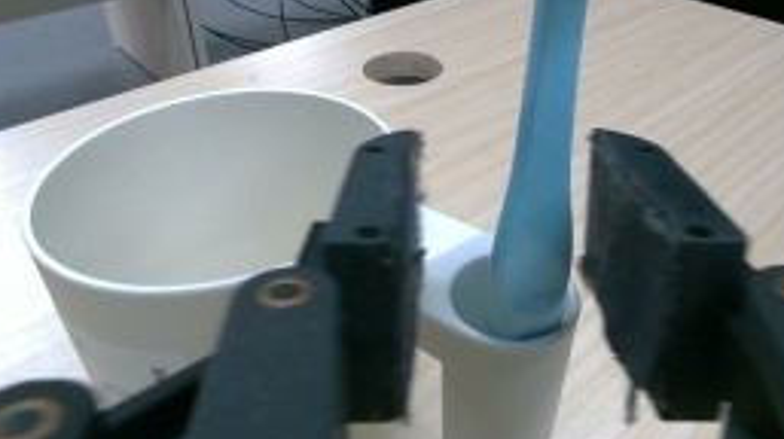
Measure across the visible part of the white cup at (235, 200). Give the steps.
Physical size ≈ 7.3 cm
Edge pixels: (50, 294), (383, 127)
Size in the image = sqrt((383 - 50)^2 + (294 - 127)^2) = 373 px
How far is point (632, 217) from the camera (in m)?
0.080
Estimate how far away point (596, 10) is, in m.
0.499
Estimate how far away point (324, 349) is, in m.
0.060
